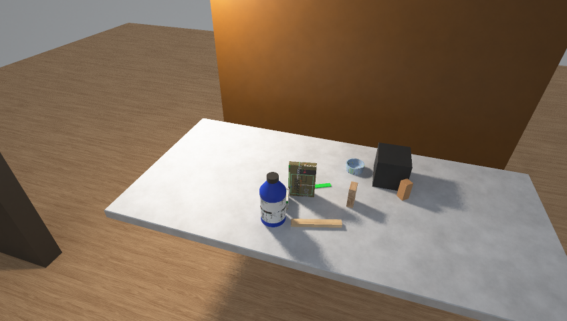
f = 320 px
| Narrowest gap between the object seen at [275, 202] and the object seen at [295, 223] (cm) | 1.6 |
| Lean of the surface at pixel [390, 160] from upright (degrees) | 89 |
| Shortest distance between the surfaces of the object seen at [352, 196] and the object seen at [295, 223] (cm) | 6.4 |
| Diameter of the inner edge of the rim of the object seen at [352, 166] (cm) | 5.3 |
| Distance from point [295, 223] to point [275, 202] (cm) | 9.4 |
